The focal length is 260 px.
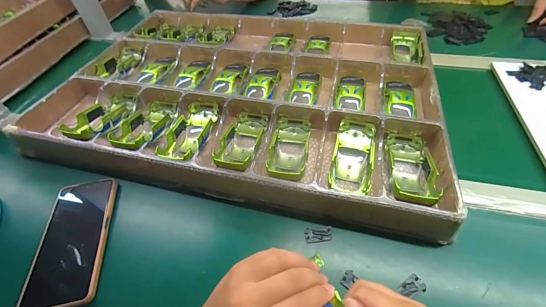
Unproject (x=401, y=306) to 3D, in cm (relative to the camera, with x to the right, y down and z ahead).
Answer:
(8.9, 10.7, 18.4)

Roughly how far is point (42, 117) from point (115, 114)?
134 millimetres

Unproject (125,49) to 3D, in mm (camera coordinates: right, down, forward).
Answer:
(-333, -236, 587)

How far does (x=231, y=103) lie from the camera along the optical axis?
0.428 meters

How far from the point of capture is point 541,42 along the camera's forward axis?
580mm

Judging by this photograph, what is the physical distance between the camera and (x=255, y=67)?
1.700ft

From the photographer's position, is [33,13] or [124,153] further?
[33,13]

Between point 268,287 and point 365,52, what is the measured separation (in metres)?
0.547

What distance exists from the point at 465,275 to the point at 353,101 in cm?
27.9

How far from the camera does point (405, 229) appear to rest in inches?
12.06

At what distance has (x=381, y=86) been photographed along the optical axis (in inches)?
18.04

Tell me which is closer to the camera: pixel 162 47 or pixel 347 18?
pixel 162 47

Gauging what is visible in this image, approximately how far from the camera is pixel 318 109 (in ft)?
1.326

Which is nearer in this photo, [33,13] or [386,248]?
[386,248]

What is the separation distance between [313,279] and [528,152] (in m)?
0.424

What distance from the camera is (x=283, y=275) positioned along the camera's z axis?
0.189 m

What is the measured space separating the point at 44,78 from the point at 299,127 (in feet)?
1.990

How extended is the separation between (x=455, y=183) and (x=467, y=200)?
68mm

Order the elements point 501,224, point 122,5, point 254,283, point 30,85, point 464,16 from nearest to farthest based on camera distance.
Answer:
point 254,283
point 501,224
point 30,85
point 464,16
point 122,5

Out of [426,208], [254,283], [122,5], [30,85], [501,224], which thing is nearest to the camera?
[254,283]

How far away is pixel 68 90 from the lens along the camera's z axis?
0.486 meters

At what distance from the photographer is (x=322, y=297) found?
0.188 m

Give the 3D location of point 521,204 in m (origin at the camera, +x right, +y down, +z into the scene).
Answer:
(0.321, 0.065, 0.341)
